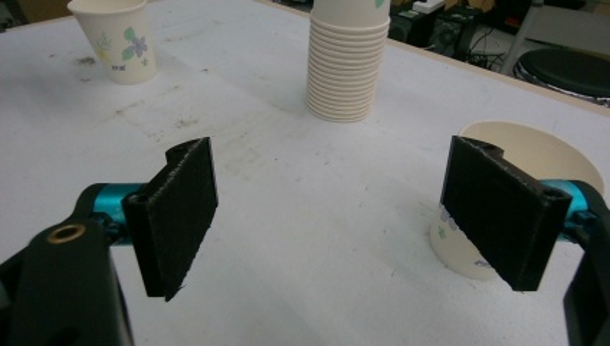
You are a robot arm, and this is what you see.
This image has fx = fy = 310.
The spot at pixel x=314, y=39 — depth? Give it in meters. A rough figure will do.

Around 0.28 meters.

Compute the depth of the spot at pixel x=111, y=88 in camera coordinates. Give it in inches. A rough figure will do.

It's about 14 inches away.

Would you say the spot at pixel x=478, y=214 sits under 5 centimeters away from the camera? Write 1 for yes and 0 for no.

0

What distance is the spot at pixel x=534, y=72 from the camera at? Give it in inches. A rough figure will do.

Close to 36 inches.

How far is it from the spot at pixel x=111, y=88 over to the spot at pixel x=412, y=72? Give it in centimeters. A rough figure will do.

~37 centimeters

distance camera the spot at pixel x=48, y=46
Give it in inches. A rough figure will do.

The depth is 17 inches.

